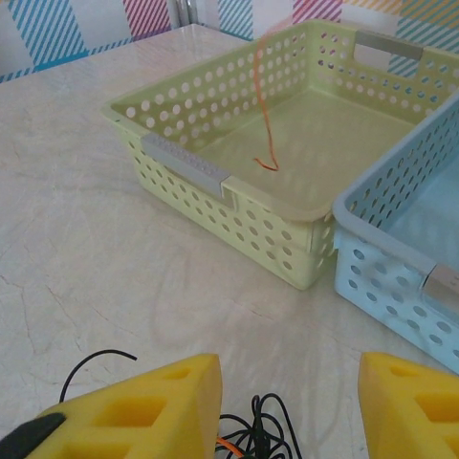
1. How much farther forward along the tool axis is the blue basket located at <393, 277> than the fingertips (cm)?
11.0
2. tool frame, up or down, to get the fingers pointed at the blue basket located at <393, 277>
down
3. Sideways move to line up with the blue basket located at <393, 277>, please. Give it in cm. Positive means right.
+6.0
